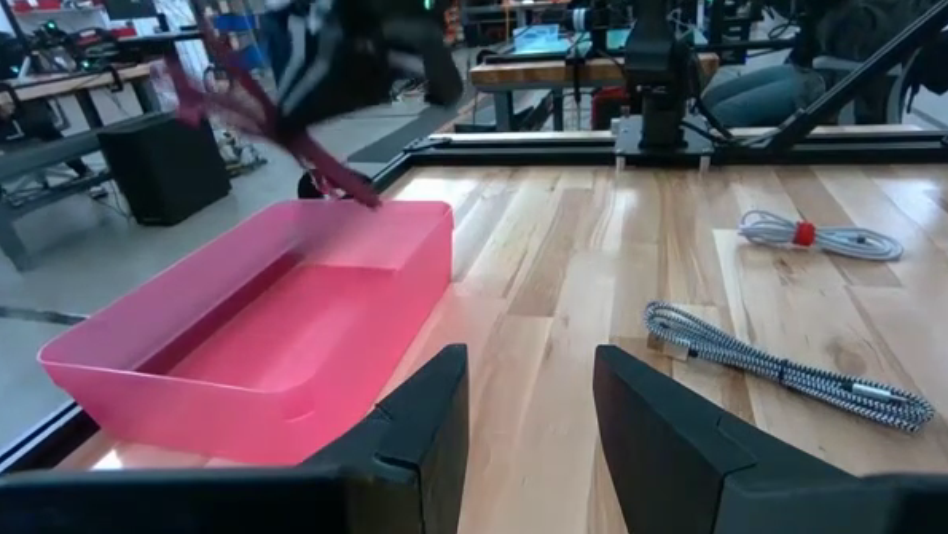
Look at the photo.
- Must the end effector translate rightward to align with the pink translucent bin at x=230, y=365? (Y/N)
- N.
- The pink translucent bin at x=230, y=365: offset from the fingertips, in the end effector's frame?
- Left 20.7 cm, down 13.0 cm and forward 23.5 cm.
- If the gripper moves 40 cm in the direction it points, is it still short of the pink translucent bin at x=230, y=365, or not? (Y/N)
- N.
